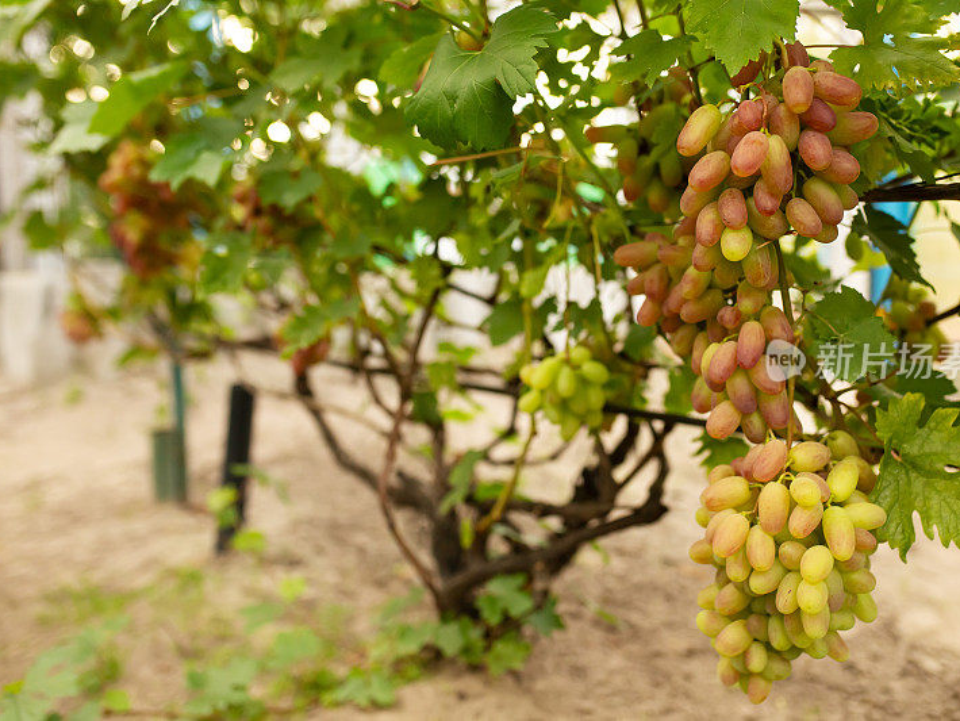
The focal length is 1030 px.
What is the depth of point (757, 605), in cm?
66.3
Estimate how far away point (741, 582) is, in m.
0.655
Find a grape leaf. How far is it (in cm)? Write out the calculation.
Position in the image: (932, 476)
Edges: (907, 394), (957, 547)
Span in the image = √((957 - 907)² + (547 - 394)²) = 161 px
Physical span ≈ 10.0 cm
Depth = focal length × physical span / span in the image = 1030 × 10.0 / 161 = 64.0 cm
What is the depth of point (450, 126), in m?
0.676
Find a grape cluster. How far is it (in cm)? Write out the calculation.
Position in the image: (787, 556)
Edges: (749, 697), (830, 434)
Span in the image = √((830 - 749)² + (697 - 434)²) = 275 px
Physical span ≈ 16.9 cm
Depth = focal length × physical span / span in the image = 1030 × 16.9 / 275 = 63.3 cm
